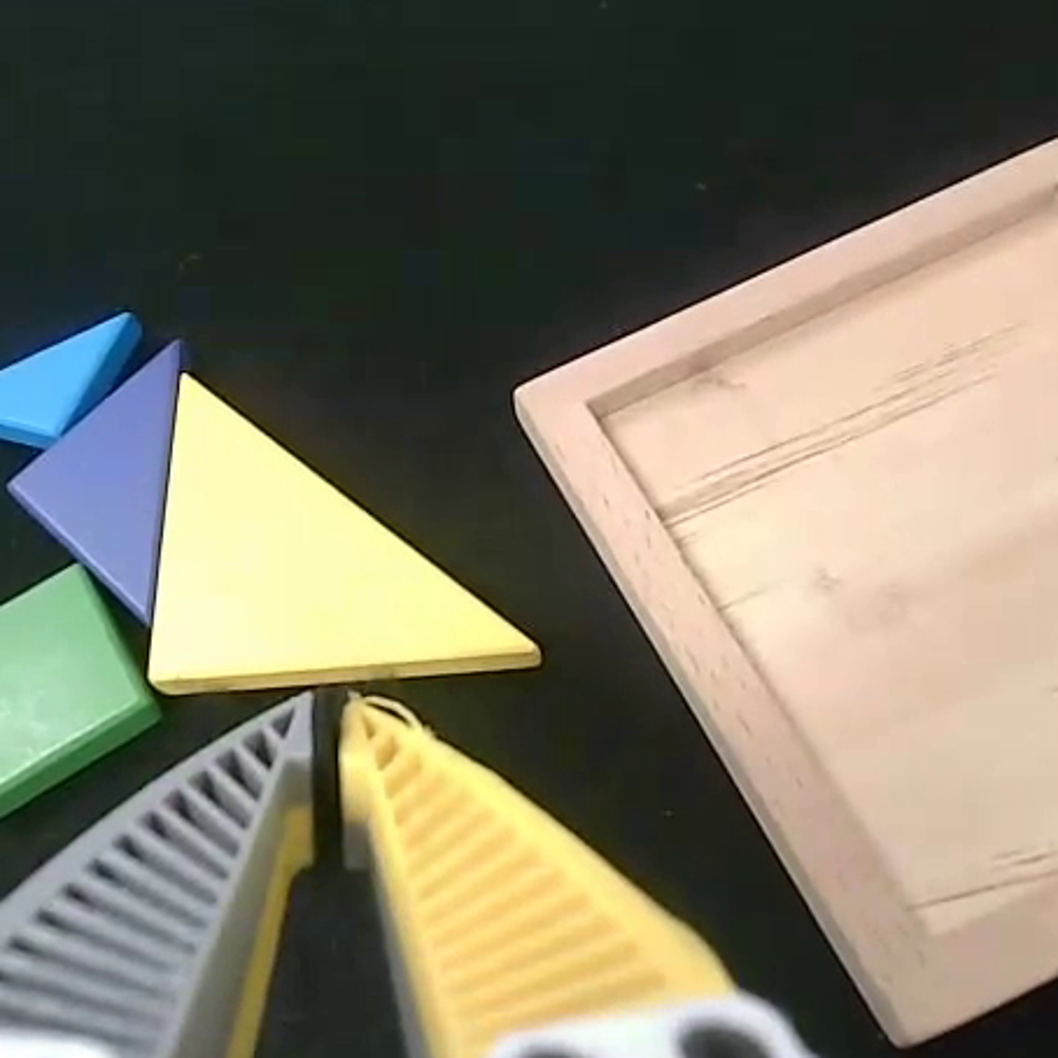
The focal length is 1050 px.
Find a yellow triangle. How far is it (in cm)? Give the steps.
Position in the image: (290, 574)
Edge pixels: (227, 688), (364, 512)
Apparent size = sqrt((364 - 227)^2 + (688 - 512)^2) = 223 px
Physical size: about 3.8 cm
Distance from the camera = focal length * physical size / apparent size = 1050 * 3.8 / 223 = 17.9 cm
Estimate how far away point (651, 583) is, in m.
0.169
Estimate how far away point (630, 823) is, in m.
0.159
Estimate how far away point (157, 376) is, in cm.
20.8
